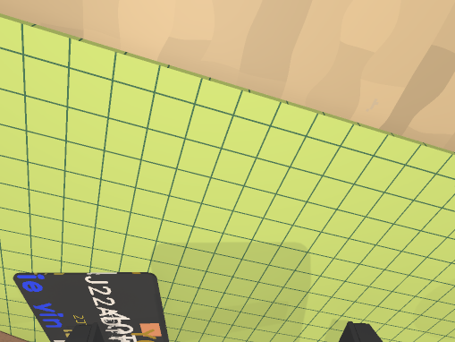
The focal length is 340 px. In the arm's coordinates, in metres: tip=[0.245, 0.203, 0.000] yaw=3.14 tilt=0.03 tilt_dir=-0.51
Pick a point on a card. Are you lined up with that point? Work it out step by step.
Card: at (115, 312)
Where the gripper would land: (222, 300)
Error right in the picture ≈ -0.044 m
Error up in the picture ≈ -0.008 m
Picture right, in the arm's axes = (cos(yaw), sin(yaw)) = (cos(3.14), sin(3.14)) = (-1.000, 0.002)
Picture up, in the arm's axes = (-sin(yaw), cos(yaw)) = (-0.002, -1.000)
Move = error right × picture right + error up × picture up = -0.044 × (-1.000, 0.002) + (-0.008) × (-0.002, -1.000) = (0.044, 0.008) m
Goal = tip + move = (0.245, 0.203) + (0.044, 0.008) = (0.289, 0.211) m
Length of the move = √(0.044² + 0.008²) = 0.045 m
Lined up (within 0.02 m)? 0.045 ≥ 0.02, so no
